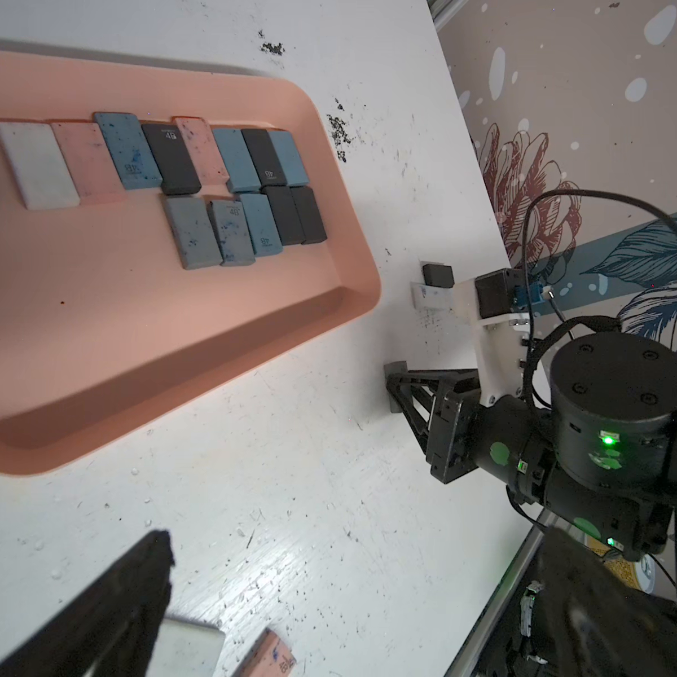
Were this image turned on its side clockwise, would the pink eraser near x=79, y=137 be shown above or below the grey-blue eraser near x=196, y=241?
=> above
If the picture were mirrored horizontally, on which side of the pink eraser near x=79, y=137 would the grey-blue eraser near x=196, y=241 show up, right or left?
=> left
